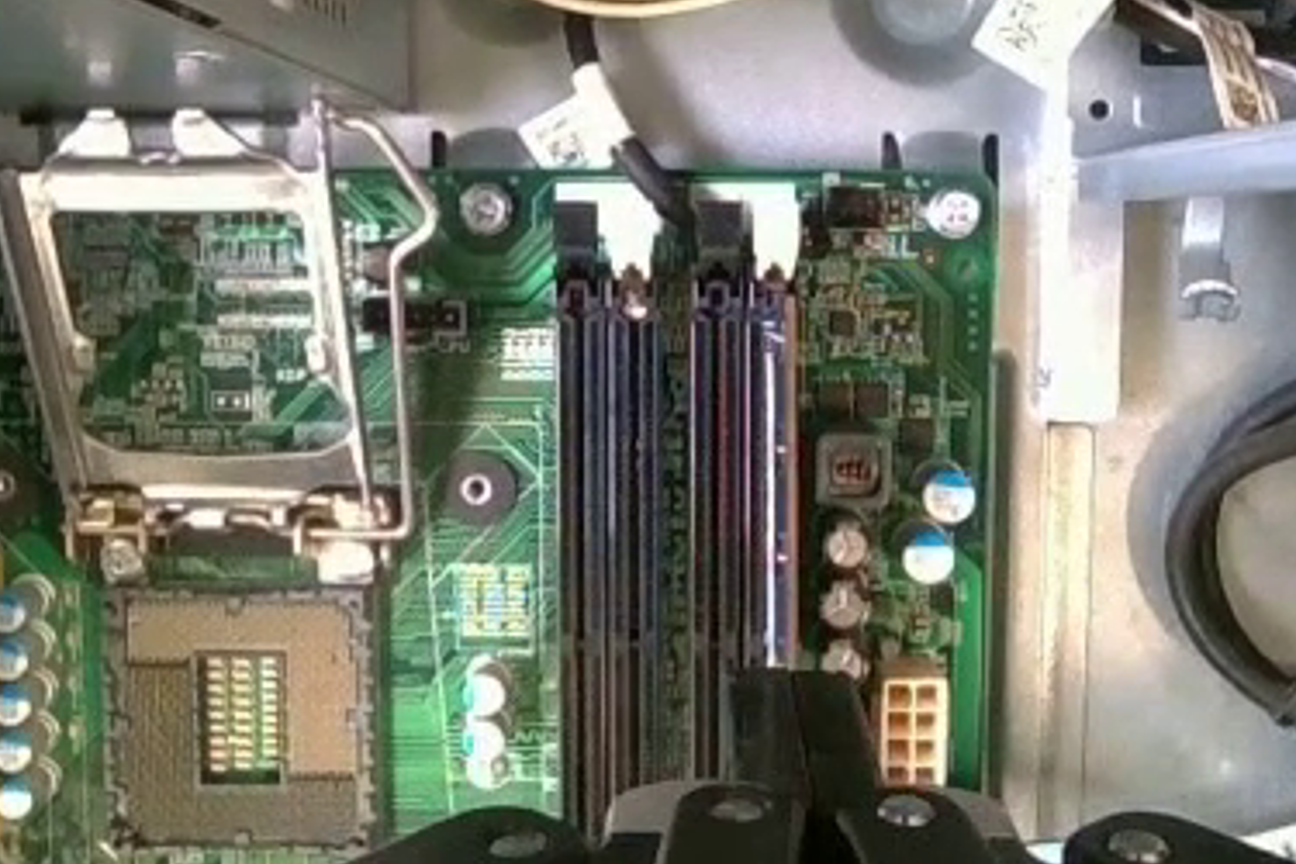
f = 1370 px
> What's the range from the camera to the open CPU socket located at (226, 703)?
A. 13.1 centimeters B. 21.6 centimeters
B
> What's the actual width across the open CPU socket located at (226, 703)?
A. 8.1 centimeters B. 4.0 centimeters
B
